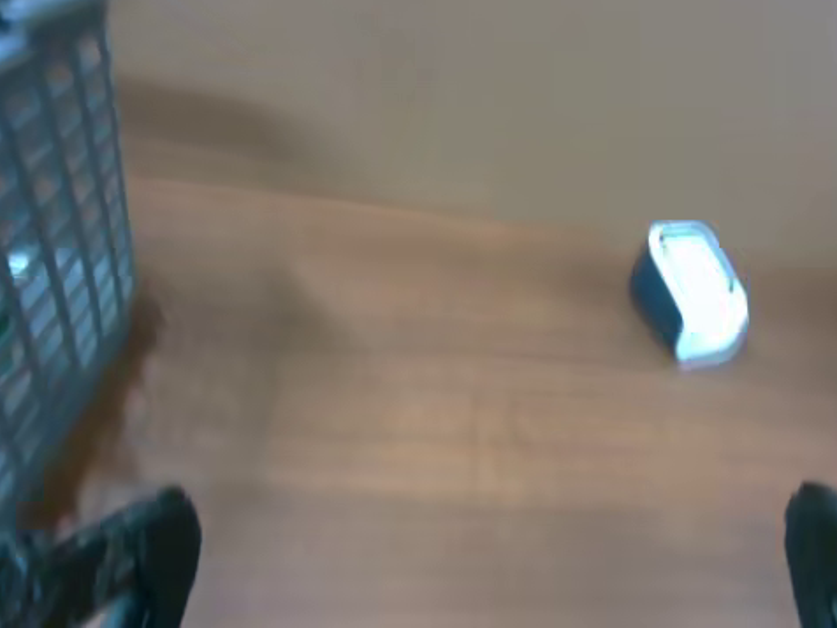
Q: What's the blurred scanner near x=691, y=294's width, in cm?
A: roughly 10.6 centimeters
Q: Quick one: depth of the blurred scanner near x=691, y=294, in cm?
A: It's 56.9 centimeters away.
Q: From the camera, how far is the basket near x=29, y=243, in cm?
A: Close to 30.2 centimeters.
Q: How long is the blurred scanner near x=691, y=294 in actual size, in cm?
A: I'd put the blurred scanner near x=691, y=294 at 17.0 centimeters.
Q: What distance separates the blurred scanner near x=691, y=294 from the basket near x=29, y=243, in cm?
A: My estimate is 51.9 centimeters.
